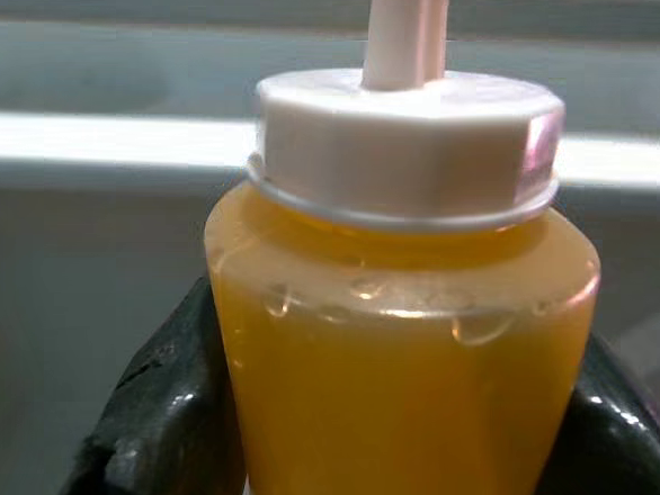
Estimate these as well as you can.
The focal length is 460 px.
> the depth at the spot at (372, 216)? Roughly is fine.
The depth is 51 millimeters.
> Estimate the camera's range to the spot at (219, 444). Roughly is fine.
About 64 millimeters from the camera.
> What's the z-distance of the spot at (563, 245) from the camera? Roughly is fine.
Roughly 63 millimeters from the viewpoint.
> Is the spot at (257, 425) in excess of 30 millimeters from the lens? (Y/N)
Y
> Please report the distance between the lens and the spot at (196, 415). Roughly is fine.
Estimated at 59 millimeters.
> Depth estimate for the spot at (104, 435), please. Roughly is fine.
About 50 millimeters from the camera.
